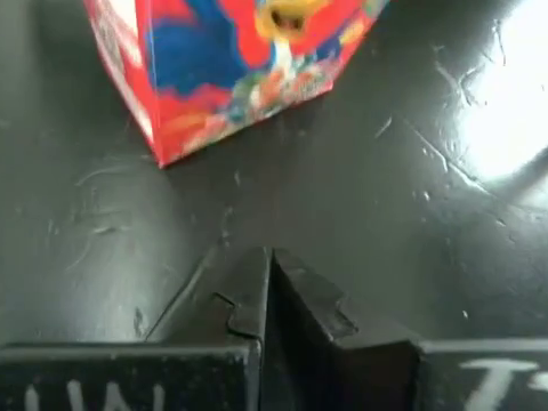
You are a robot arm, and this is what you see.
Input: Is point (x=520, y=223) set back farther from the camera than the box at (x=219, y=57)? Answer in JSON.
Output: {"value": true}
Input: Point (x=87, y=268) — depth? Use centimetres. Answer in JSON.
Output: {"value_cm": 10.4}
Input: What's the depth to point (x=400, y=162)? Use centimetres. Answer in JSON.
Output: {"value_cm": 14.0}
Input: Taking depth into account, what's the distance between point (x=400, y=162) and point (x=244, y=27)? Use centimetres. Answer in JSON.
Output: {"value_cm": 8.2}
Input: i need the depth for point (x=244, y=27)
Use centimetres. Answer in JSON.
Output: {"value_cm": 8.2}
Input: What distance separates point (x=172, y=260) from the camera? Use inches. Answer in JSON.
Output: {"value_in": 4.4}
